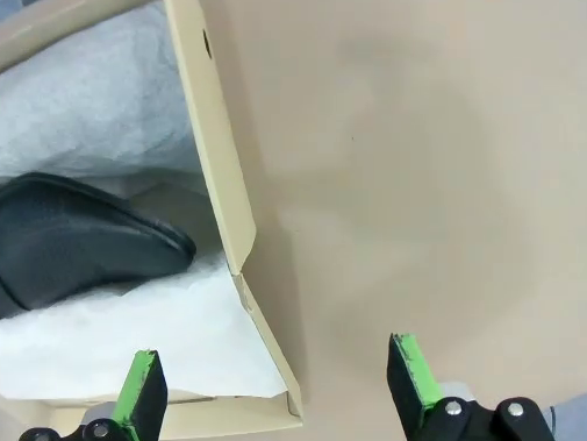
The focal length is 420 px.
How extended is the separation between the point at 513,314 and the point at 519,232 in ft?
0.307

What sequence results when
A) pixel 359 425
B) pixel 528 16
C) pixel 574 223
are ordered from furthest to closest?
pixel 359 425
pixel 574 223
pixel 528 16

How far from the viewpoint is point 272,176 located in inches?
14.96

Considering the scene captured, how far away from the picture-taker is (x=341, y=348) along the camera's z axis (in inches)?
16.56

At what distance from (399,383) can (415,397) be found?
0.67 inches

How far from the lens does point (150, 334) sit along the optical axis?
0.997ft

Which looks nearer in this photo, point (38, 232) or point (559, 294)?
point (38, 232)

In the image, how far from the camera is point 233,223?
0.286 meters

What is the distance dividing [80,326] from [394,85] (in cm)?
33.4

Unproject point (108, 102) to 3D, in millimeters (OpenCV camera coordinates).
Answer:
(-127, -81, 266)

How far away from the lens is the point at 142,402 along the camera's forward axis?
0.351ft

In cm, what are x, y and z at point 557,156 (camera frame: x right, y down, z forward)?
(26.9, -6.4, 37.1)

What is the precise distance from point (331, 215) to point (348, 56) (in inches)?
5.72

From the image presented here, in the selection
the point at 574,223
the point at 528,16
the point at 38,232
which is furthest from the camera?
the point at 574,223

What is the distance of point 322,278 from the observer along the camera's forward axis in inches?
15.84

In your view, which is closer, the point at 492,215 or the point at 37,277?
the point at 37,277

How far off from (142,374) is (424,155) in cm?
32.4

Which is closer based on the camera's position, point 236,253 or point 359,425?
point 236,253

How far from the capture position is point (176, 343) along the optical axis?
313 millimetres

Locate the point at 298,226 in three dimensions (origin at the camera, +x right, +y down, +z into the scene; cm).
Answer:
(0.4, 0.5, 39.1)

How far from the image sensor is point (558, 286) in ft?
1.327

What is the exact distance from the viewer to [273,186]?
0.382m

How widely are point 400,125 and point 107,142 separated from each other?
9.77 inches
